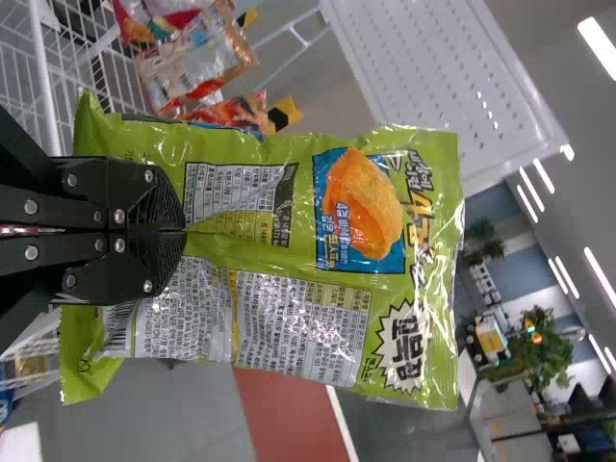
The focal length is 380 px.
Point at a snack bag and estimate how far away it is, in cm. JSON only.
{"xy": [187, 67], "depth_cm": 65.7}
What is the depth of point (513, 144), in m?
0.468
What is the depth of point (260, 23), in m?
2.014
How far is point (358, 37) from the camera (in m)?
0.580
